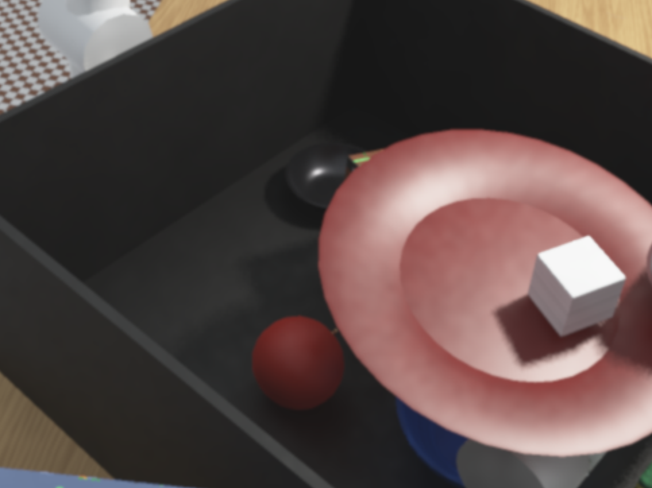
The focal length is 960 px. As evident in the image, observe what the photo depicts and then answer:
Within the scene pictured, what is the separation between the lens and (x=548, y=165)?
0.621 m

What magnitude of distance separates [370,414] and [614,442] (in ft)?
0.593

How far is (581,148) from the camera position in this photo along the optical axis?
0.720 metres

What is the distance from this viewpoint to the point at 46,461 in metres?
0.595

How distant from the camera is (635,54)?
0.649m

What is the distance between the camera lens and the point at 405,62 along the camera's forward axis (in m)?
0.797

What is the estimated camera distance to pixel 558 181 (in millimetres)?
615

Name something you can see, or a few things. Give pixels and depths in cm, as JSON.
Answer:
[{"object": "cube", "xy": [575, 286], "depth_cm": 52.1}, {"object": "plate", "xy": [467, 305], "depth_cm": 55.0}]

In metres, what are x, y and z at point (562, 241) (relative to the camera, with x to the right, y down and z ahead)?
(0.146, -0.001, 0.592)

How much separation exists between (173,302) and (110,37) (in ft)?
0.624

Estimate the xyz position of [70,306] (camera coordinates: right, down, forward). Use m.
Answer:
(-0.129, 0.032, 0.486)

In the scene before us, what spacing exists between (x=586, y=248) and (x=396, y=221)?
0.112m

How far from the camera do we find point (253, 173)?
0.793 meters

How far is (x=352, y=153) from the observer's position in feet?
2.589
